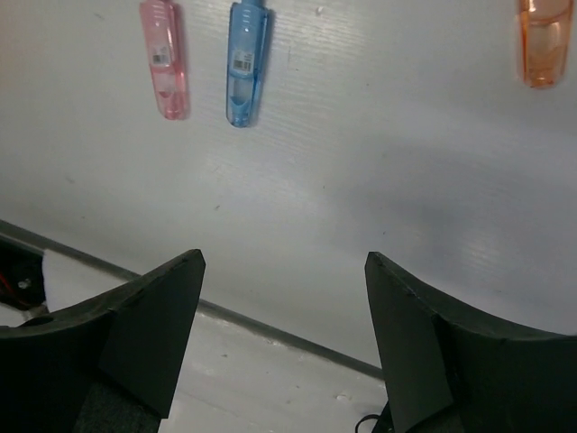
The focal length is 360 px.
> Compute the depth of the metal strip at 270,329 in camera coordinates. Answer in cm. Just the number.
35.4
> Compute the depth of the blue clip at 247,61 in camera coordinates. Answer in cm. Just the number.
24.7
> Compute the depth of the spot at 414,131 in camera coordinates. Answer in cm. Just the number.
24.6
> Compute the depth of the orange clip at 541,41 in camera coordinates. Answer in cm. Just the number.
20.1
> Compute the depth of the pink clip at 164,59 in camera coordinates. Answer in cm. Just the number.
26.4
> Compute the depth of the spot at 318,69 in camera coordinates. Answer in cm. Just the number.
24.7
